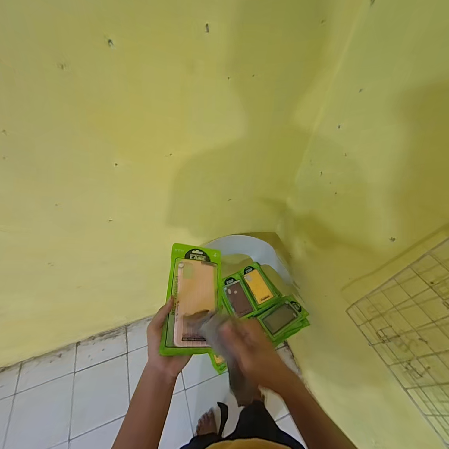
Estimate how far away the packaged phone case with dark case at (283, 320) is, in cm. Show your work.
Edge pixels: (266, 332), (303, 307)
Real size: about 20.2 cm
Size in the image = sqrt((303 - 266)^2 + (332 - 307)^2) = 45 px
Focal length: about 200 px
Distance = focal length * real size / size in the image = 200 * 20.2 / 45 = 89.8 cm
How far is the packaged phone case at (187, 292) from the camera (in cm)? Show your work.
Edge pixels: (199, 247), (186, 355)
Real size: about 22.1 cm
Size in the image = sqrt((199 - 186)^2 + (355 - 247)^2) = 109 px
Distance = focal length * real size / size in the image = 200 * 22.1 / 109 = 40.6 cm
